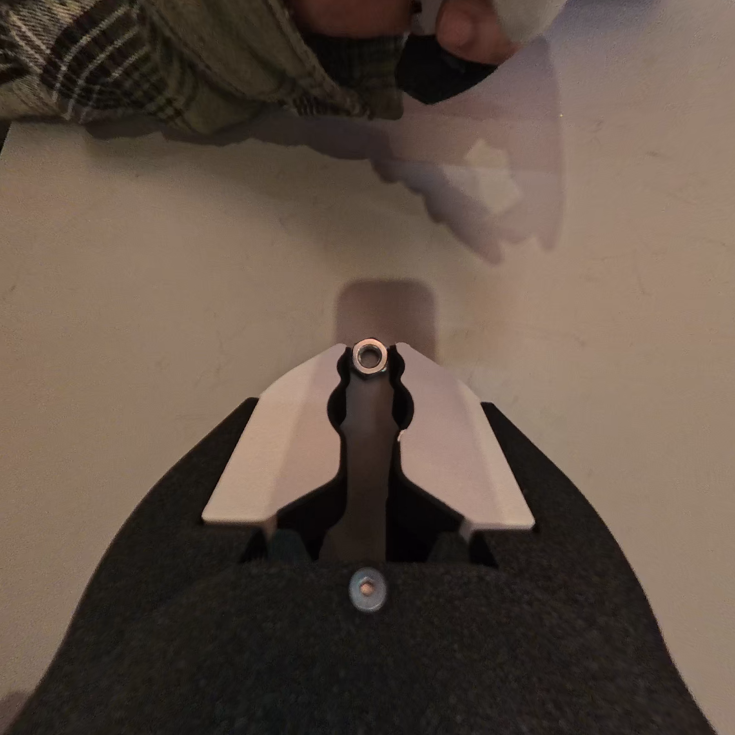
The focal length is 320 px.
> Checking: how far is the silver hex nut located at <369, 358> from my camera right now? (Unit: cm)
Approximately 15 cm.
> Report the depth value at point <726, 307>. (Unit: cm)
The camera is 14 cm from point <726, 307>.
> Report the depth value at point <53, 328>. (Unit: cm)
16 cm.
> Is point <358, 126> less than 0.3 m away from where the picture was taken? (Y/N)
Y
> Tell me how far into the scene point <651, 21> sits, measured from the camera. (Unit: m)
Somewhere near 0.17 m.
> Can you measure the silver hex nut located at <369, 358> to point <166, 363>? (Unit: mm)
Roughly 100 mm in a straight line.
